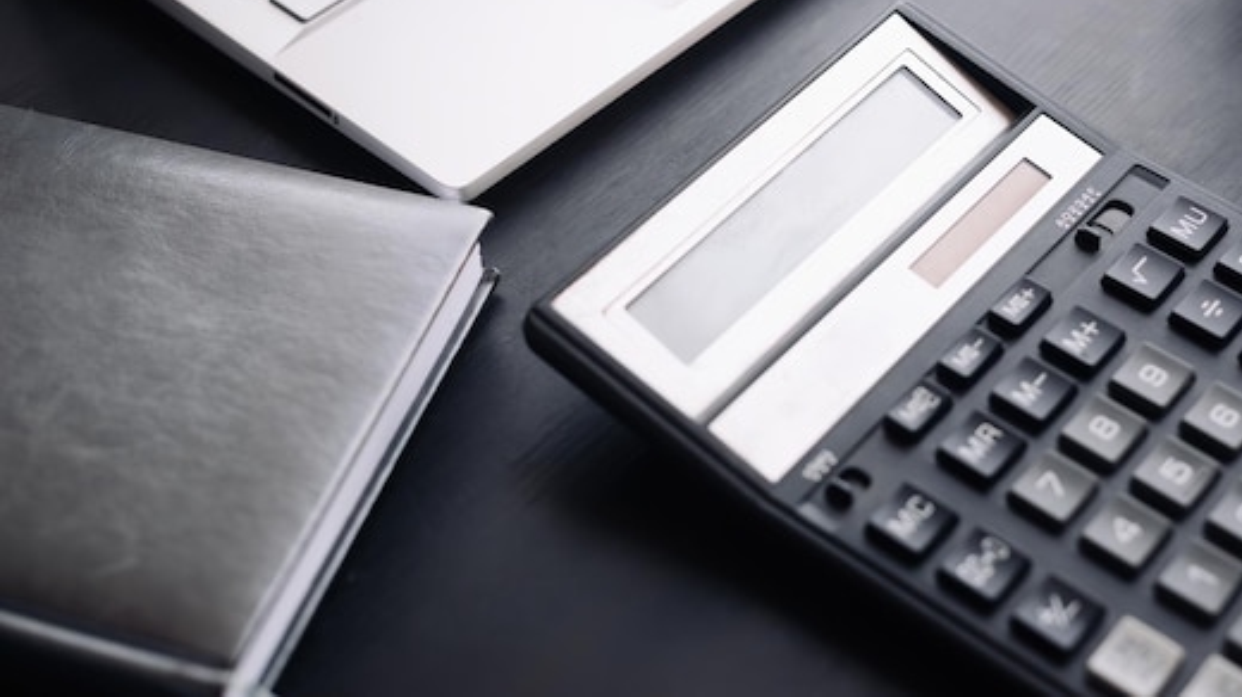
Q: Which of pixel (1238, 87) or pixel (832, 538) is the shorter distance from the camera? Format: JSON
A: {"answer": "pixel (832, 538)"}
Q: Depth reading at the calculator display screen? (in cm) Roughly is fine. Format: JSON
A: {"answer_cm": 47}
Q: Tell me the distance from the viewpoint to pixel (395, 268). (in cm) Roughly is fine. Format: JSON
A: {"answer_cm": 46}
Q: For this image, determine the depth of pixel (459, 361). (in cm) Roughly is fine. Format: JSON
A: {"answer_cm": 47}
